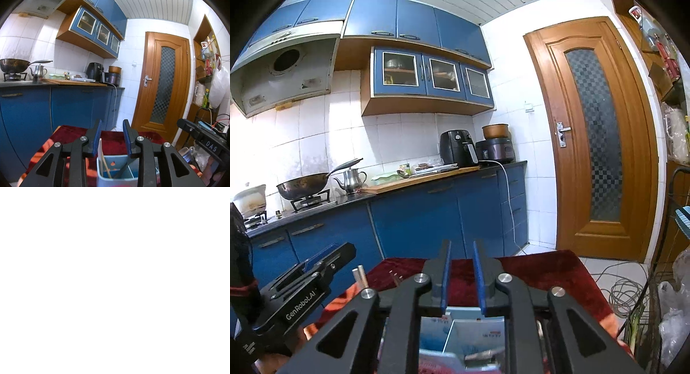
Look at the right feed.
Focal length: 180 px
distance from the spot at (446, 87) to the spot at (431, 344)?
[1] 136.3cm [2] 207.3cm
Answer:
1
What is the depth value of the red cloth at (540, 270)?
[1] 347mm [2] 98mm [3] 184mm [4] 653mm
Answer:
1
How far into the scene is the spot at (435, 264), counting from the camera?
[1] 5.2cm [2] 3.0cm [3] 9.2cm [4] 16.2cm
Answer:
3
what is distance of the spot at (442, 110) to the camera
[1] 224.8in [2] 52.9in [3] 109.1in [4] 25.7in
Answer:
2
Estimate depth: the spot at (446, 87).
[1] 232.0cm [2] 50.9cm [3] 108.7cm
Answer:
3
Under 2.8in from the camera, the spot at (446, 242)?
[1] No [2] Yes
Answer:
1
